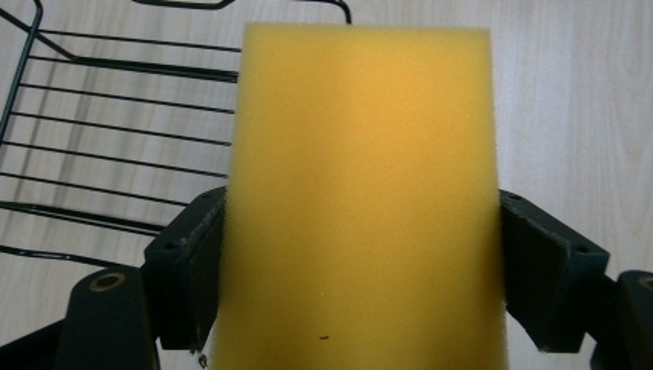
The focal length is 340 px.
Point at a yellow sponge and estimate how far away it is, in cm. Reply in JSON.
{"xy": [361, 284], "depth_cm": 7.7}
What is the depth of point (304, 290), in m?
0.077
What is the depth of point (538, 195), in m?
0.195
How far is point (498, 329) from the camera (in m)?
0.079
